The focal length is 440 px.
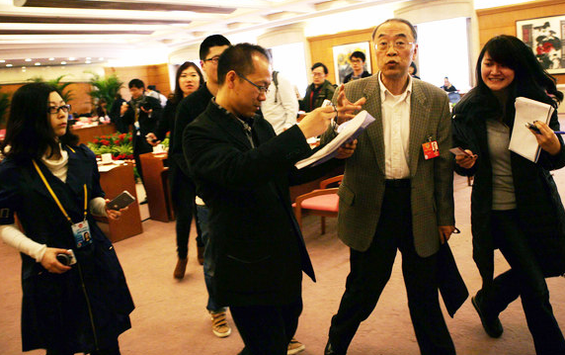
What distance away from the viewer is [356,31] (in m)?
14.7

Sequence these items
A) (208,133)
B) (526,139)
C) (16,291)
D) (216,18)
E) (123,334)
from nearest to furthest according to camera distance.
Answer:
(208,133) → (526,139) → (123,334) → (16,291) → (216,18)

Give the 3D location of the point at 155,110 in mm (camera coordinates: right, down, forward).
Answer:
(-1622, -859, 5700)

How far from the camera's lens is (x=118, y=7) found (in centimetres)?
1057

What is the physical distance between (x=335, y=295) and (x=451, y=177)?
1.53 meters

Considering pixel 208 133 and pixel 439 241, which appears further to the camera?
pixel 439 241

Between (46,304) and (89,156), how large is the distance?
2.16 feet

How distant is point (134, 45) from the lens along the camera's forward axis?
18.6 m

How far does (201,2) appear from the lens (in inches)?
442

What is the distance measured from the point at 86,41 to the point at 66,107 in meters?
16.5

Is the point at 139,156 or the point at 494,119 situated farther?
the point at 139,156

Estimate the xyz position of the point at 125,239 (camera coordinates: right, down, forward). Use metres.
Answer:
(-1.81, 0.72, 5.16)

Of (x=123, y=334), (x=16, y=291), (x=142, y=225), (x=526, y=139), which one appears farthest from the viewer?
(x=142, y=225)

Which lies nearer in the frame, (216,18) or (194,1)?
(194,1)

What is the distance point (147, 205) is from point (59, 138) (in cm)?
446

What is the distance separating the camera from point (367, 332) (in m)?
2.70

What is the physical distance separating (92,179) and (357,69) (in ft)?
16.1

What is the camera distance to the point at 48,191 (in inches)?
71.4

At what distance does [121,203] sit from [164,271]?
2.25 m

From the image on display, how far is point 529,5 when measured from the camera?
451 inches

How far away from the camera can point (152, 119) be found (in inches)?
224

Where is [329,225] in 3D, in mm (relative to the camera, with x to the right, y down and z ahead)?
(520, 536, 4907)

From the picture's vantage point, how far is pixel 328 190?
13.4ft
